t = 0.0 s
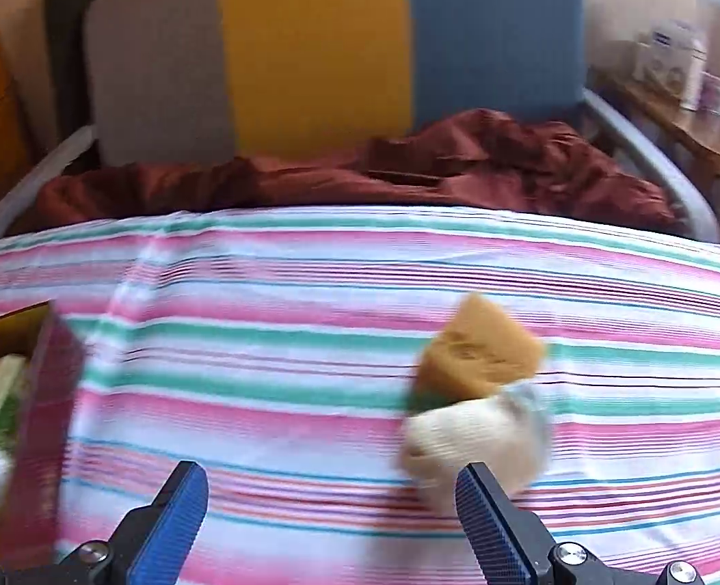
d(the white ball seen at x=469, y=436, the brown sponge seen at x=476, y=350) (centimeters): 7
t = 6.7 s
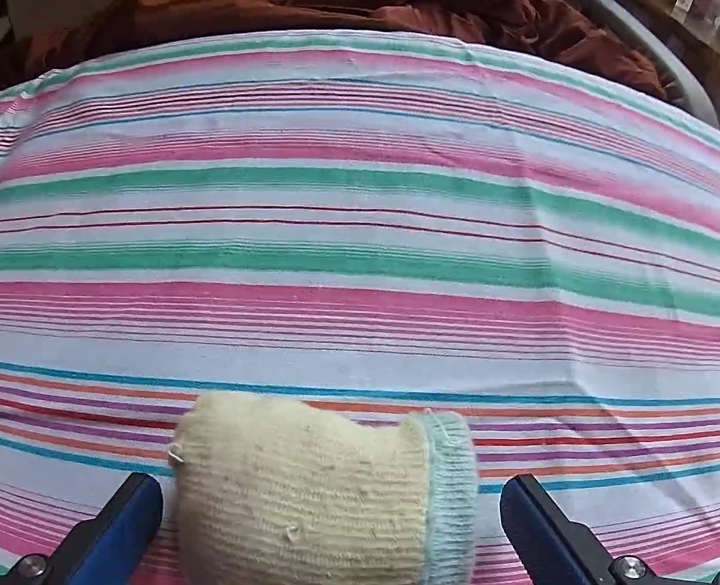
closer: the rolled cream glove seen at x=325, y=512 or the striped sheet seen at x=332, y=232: rolled cream glove
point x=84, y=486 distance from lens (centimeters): 10
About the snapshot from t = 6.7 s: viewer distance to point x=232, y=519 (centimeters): 8
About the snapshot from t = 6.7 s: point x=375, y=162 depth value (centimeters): 19
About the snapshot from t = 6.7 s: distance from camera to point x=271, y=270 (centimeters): 15
